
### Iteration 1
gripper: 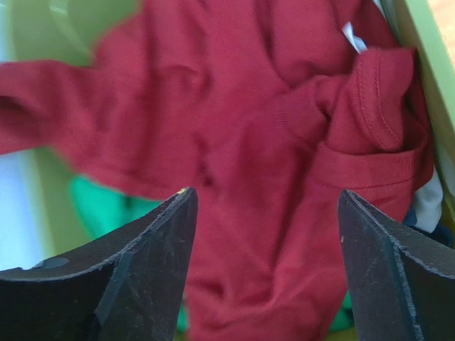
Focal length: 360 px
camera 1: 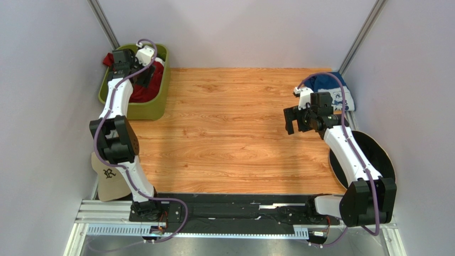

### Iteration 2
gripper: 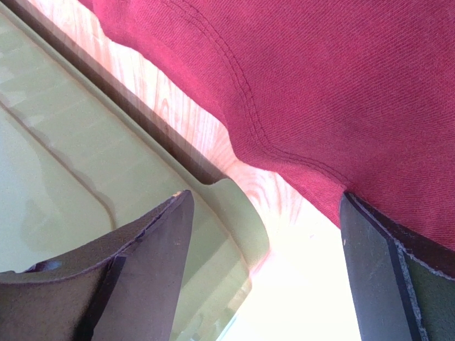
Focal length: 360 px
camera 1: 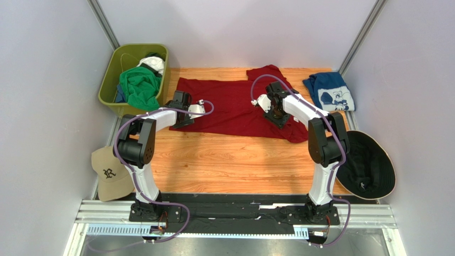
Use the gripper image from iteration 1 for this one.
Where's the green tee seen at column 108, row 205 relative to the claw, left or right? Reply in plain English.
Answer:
For the green tee seen at column 108, row 205, it's left.
